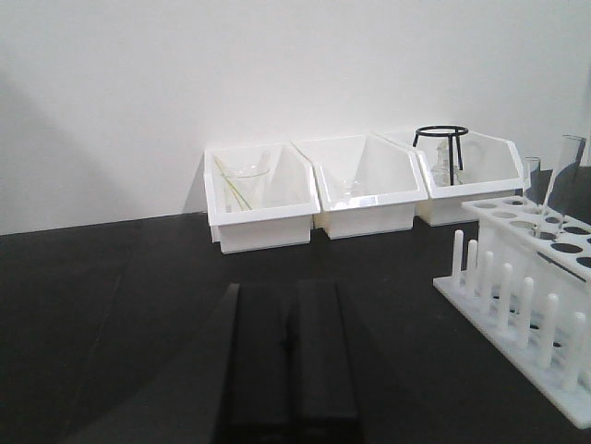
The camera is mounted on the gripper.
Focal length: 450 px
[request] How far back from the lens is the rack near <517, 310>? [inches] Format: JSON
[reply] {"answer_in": 16.8}
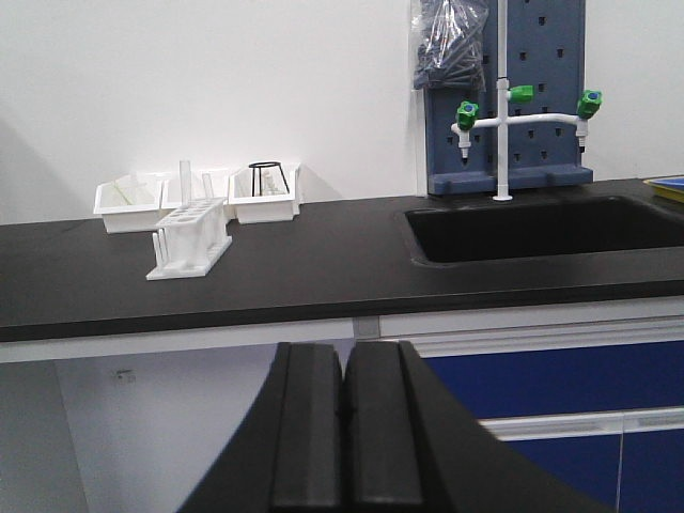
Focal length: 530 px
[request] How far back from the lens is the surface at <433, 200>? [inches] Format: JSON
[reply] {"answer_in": 53.6}
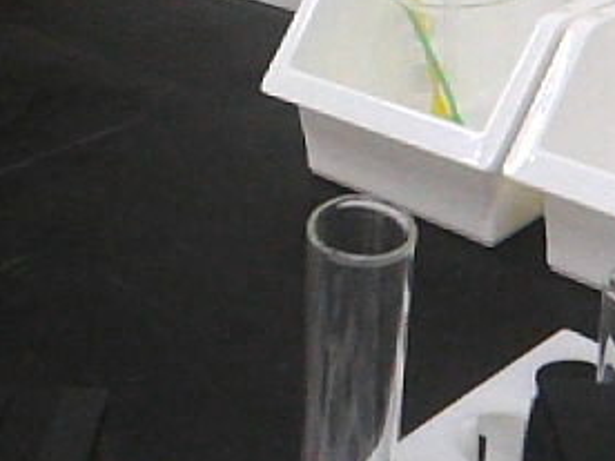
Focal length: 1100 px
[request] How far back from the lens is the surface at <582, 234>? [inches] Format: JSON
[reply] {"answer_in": 19.3}
